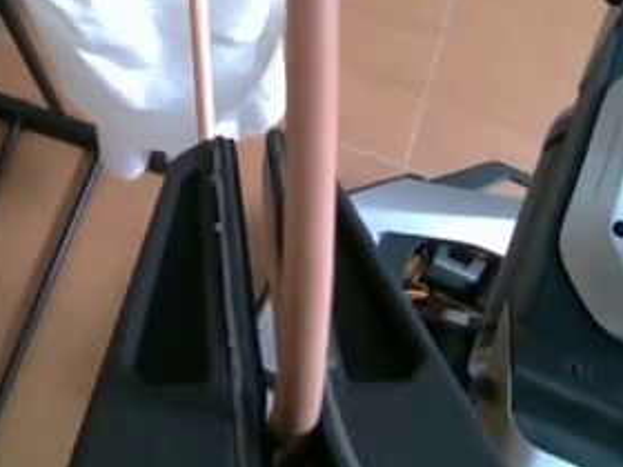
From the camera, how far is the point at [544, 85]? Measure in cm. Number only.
140.8
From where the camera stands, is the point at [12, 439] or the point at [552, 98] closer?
point at [12, 439]
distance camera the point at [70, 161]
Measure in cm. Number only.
123.8
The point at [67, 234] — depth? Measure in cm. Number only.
119.5
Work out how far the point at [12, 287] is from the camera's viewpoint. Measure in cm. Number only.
117.0
